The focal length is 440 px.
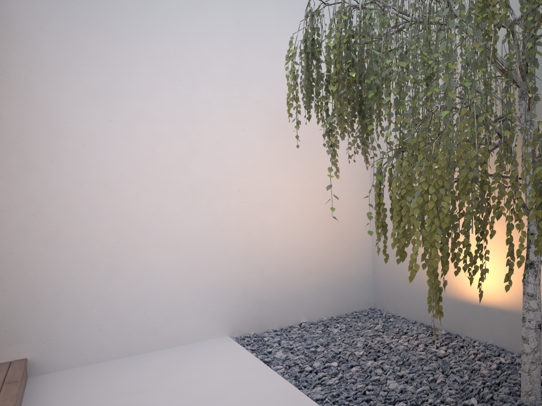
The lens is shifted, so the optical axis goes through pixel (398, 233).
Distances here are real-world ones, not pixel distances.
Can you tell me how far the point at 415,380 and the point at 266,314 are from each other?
1775mm

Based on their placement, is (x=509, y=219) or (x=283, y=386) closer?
(x=509, y=219)

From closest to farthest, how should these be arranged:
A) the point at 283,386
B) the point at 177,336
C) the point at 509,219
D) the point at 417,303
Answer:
1. the point at 509,219
2. the point at 283,386
3. the point at 177,336
4. the point at 417,303

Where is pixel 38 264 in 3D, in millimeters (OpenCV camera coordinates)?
(-2404, 212, 2994)

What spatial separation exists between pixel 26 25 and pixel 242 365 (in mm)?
2663

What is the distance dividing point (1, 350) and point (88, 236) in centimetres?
88

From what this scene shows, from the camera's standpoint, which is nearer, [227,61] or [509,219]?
[509,219]

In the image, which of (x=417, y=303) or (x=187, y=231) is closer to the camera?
(x=187, y=231)

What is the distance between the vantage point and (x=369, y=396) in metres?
2.56

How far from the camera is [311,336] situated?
372 centimetres

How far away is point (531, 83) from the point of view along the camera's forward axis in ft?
4.42

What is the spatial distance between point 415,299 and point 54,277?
274 centimetres

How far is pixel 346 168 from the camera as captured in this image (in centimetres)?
437

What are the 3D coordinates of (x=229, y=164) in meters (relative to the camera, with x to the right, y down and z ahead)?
(-1.40, -0.57, 3.70)

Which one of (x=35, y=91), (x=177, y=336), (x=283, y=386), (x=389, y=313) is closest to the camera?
(x=283, y=386)

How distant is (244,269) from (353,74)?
97.7 inches

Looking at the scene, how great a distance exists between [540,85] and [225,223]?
8.63 feet

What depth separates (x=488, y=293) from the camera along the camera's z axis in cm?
335

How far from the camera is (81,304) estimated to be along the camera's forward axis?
3.15 m

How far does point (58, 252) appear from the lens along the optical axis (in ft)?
10.0

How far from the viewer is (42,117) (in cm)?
297

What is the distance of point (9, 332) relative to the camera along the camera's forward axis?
9.59 ft

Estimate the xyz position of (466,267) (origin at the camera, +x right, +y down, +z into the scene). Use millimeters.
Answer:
(247, 120, 1561)
